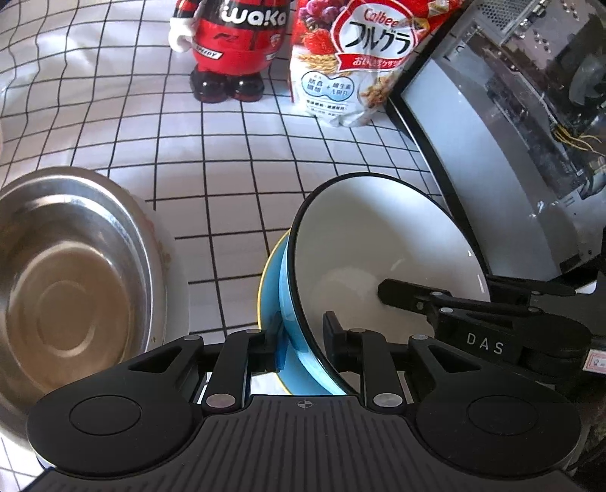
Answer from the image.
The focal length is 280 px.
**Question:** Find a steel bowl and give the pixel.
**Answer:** (68, 280)

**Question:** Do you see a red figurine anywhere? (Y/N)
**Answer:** Y

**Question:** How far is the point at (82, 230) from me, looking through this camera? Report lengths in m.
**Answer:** From the lens, the point at (82, 230) is about 0.150 metres away.

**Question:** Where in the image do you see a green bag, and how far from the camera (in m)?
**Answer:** This image doesn't seem to have a green bag in it.

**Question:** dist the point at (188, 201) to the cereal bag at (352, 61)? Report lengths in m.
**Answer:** The point at (188, 201) and the cereal bag at (352, 61) are 0.222 metres apart.

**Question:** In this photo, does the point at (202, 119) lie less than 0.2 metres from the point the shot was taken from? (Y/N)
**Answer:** N

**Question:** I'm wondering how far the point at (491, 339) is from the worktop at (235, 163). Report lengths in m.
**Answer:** As the crow flies, the worktop at (235, 163) to the point at (491, 339) is 0.256 metres.

